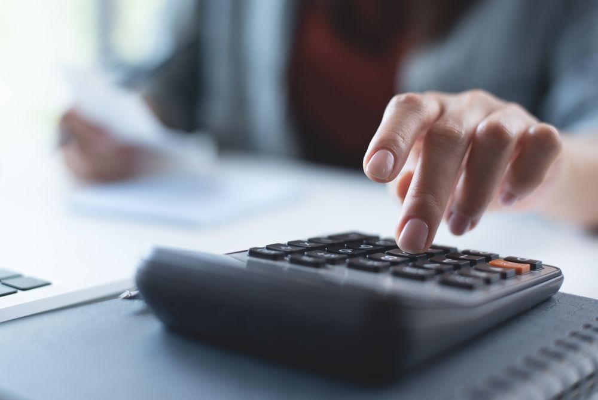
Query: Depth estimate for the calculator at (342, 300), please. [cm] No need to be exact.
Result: 32 centimetres
